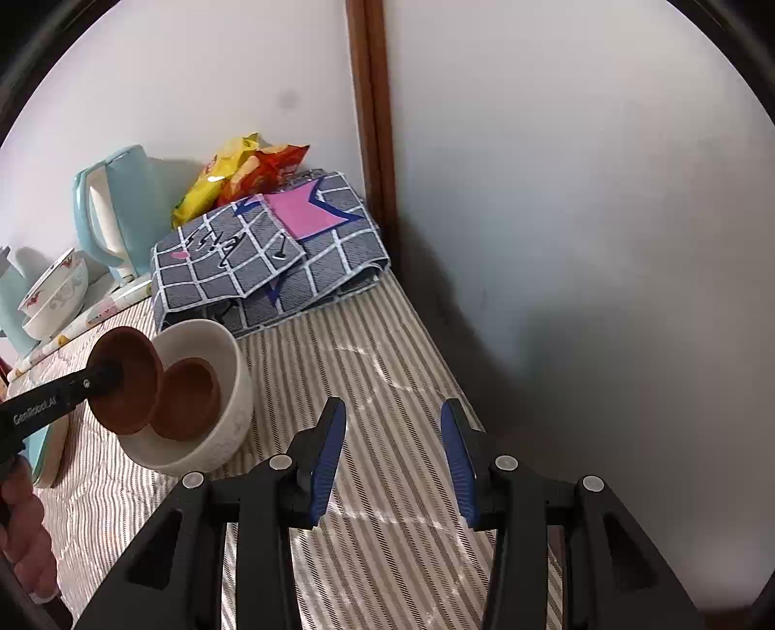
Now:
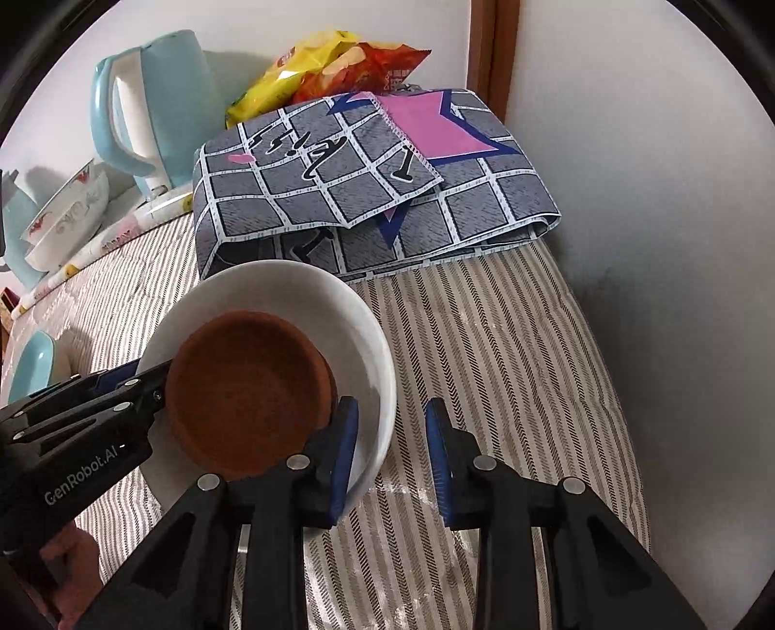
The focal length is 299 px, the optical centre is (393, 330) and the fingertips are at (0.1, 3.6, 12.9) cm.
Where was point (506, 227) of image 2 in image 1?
[345, 277]
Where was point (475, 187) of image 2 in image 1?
[327, 253]
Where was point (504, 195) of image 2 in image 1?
[345, 253]
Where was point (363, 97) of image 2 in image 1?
[255, 200]
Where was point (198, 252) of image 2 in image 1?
[155, 323]
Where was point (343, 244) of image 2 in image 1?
[245, 309]
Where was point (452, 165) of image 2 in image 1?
[314, 239]
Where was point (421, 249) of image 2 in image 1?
[294, 304]
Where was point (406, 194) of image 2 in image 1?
[280, 268]
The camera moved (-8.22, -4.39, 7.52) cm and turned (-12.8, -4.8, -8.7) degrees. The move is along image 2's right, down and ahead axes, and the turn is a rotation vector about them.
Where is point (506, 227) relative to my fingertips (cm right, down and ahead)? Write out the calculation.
In image 1: (345, 277)
Lens distortion: too large to triangulate
Depth by eye ≈ 17.6 cm
Right of the camera ≈ 7.3 cm
Down from the camera ≈ -6.7 cm
From the fingertips = (right, down, depth) − fingertips = (7.3, -6.7, 17.6) − (0.1, 3.6, 12.9) = (7.2, -10.3, 4.7) cm
Would the fingertips close on that exact spot? no
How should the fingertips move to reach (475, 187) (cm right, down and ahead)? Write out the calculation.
In image 1: (327, 253)
Lens distortion: too large to triangulate
Depth by eye ≈ 18.6 cm
Right of the camera ≈ 5.7 cm
Down from the camera ≈ -10.0 cm
From the fingertips = (right, down, depth) − fingertips = (5.7, -10.0, 18.6) − (0.1, 3.6, 12.9) = (5.6, -13.6, 5.7) cm
Would the fingertips close on that exact spot? no
